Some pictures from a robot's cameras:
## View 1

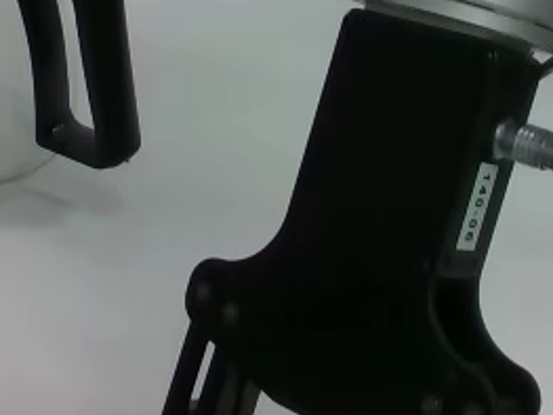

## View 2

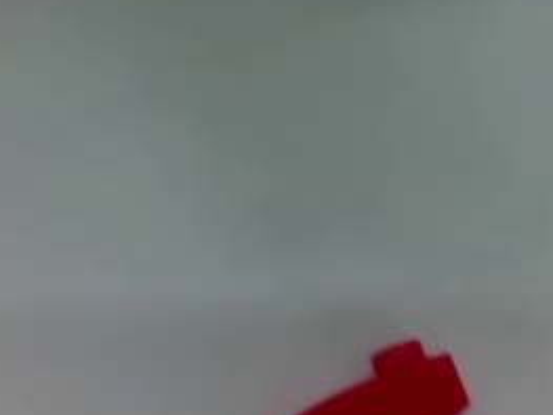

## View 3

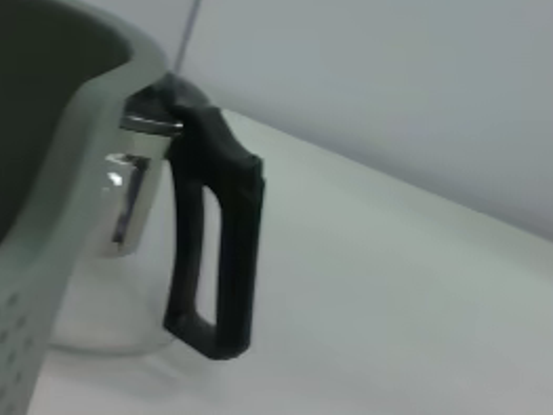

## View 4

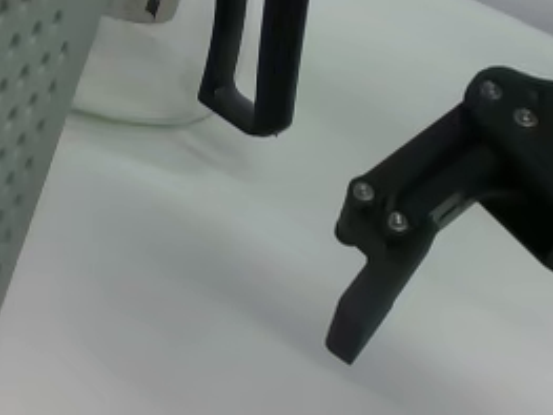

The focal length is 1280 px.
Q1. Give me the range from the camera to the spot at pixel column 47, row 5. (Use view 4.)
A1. 25.4 cm

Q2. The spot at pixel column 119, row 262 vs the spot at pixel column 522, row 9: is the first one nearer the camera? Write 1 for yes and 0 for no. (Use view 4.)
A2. 1

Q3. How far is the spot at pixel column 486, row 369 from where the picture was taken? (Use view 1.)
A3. 27.3 cm

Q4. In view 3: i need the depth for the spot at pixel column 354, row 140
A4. 97.0 cm

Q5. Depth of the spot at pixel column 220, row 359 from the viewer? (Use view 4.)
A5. 41.6 cm

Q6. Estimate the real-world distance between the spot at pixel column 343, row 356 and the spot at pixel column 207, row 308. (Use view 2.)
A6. 2.6 cm

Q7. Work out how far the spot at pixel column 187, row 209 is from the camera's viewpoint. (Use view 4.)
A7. 49.3 cm

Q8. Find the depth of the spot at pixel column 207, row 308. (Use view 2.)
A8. 22.9 cm

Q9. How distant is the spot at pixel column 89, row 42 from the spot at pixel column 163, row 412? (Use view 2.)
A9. 7.0 cm

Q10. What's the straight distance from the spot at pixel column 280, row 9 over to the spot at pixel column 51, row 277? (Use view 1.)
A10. 32.4 cm

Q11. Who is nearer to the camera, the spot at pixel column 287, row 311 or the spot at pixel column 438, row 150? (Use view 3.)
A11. The spot at pixel column 287, row 311

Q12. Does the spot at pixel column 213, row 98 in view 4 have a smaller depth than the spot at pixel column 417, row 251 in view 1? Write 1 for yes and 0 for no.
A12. 0

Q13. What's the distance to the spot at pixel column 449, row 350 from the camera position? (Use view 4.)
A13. 47.1 cm

